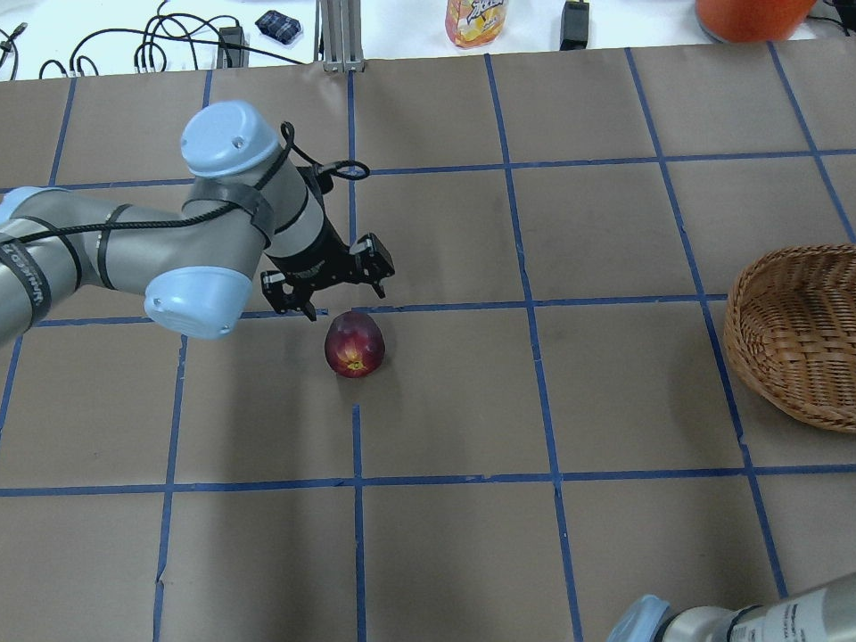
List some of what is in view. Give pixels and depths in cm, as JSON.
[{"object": "black power adapter", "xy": [239, 57], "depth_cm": 117.1}, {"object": "dark blue checkered pouch", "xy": [283, 28], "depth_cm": 120.8}]
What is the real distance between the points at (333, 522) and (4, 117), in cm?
88.5
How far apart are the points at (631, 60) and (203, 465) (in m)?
0.94
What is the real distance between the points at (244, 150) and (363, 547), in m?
0.49
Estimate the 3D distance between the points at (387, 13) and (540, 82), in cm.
37.3
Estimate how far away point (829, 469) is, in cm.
76.6
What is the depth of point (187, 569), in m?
0.75
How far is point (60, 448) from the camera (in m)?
0.83
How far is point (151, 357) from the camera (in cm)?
87.1
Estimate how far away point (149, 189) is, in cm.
99.2
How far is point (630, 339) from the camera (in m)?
0.84
